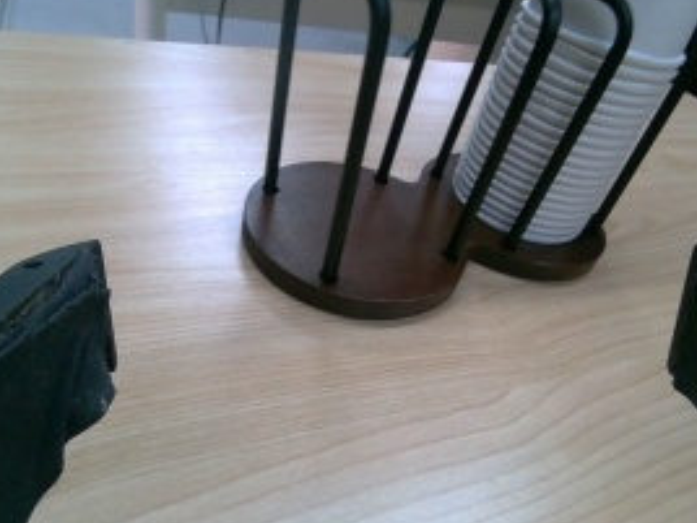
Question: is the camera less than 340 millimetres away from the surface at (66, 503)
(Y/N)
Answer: Y

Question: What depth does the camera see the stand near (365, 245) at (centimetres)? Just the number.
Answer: 25.6

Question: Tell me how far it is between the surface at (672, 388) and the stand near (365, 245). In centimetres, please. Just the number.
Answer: 14.6

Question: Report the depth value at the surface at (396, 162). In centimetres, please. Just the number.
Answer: 35.1

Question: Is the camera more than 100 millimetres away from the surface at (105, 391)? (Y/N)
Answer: N

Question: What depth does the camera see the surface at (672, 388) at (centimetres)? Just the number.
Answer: 24.7

